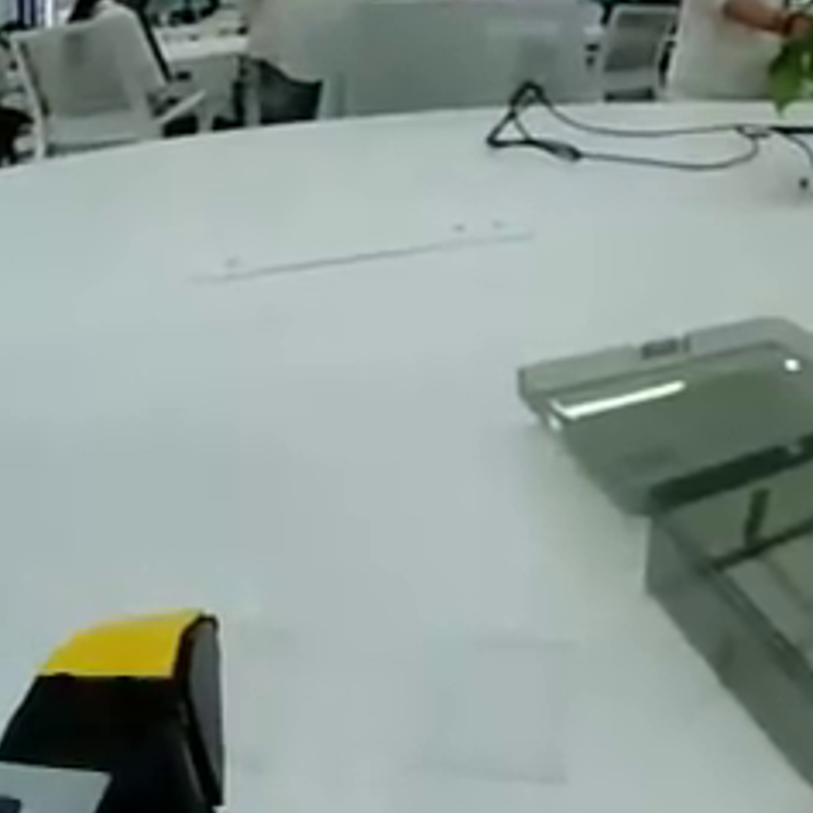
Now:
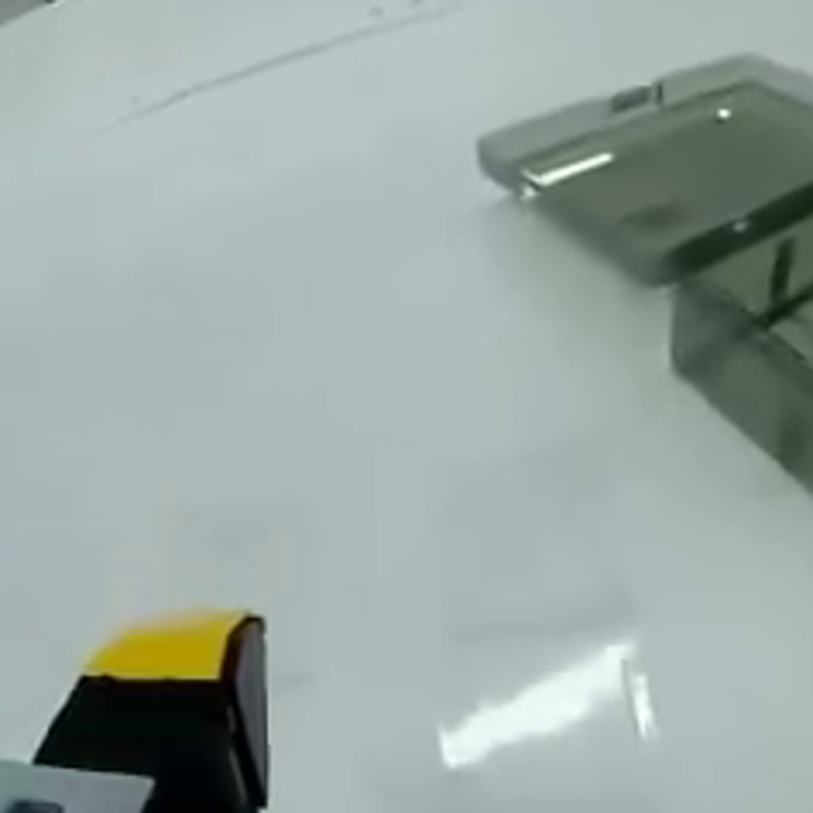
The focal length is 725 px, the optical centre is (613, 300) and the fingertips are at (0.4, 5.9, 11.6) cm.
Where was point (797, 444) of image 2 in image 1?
[731, 667]
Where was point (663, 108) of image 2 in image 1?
[687, 359]
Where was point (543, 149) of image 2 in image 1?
[574, 384]
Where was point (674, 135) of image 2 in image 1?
[690, 385]
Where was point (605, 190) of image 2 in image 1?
[618, 428]
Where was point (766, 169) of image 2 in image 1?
[760, 423]
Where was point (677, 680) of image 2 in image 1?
out of view
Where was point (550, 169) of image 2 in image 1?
[576, 403]
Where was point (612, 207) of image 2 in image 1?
[617, 445]
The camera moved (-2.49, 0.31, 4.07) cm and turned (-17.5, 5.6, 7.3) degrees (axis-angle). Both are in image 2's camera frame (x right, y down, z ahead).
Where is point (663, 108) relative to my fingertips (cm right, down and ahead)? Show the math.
Same point in image 1: (687, 359)
Lens distortion: small
Without the rotation = (687, 359) rotated by (17.5, -5.6, -7.3) degrees = (609, 130)
Shift in x = 609 - 663 = -54 px
Pixels from centre = 609 - 613 = -4 px
Depth = (focal length * move right - pixels from centre * move ahead) / shift = (725 * (-2.49) - (-4) * 4.07) / (-54) = (-1805.25 - (-16.28)) / (-54) = -1788.97 / (-54) = 33.1 cm
Right of the camera ~ 2.3 cm
Down from the camera ~ -9.0 cm
From the fingertips = (right, down, depth) - fingertips = (2.3, -9.0, 33.1) - (0.4, 5.9, 11.6) = (1.9, -14.9, 21.5) cm
Between the fingers? no
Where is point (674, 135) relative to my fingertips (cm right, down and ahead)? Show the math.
Same point in image 1: (690, 385)
Lens distortion: small
Without the rotation = (690, 385) rotated by (17.5, -5.6, -7.3) degrees = (615, 156)
Shift in x = 615 - 674 = -59 px
Pixels from centre = 615 - 613 = 2 px
Depth = (focal length * move right - pixels from centre * move ahead) / shift = (725 * (-2.49) - 2 * 4.07) / (-59) = (-1805.25 - 8.14) / (-59) = -1813.39 / (-59) = 30.7 cm
Right of the camera ~ 2.6 cm
Down from the camera ~ -7.2 cm
From the fingertips = (right, down, depth) - fingertips = (2.6, -7.2, 30.7) - (0.4, 5.9, 11.6) = (2.2, -13.1, 19.1) cm
Between the fingers? no
